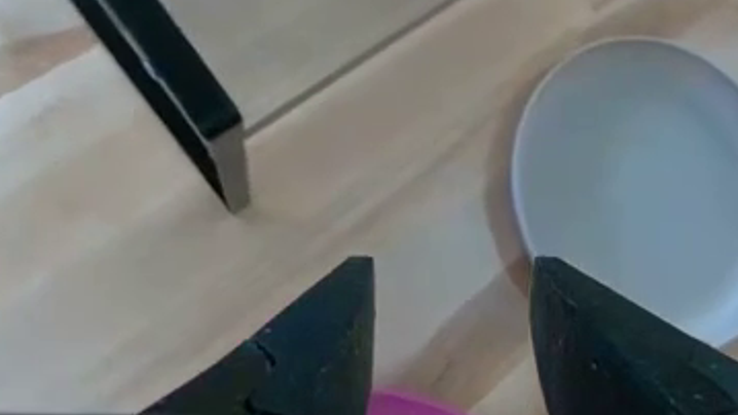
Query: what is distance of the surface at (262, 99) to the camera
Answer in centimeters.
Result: 20.6 centimeters from the camera.
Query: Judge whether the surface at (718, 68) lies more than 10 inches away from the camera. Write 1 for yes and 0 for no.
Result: 1
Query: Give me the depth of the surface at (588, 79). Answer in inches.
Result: Close to 15.8 inches.
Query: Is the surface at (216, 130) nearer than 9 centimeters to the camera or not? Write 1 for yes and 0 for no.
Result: 0
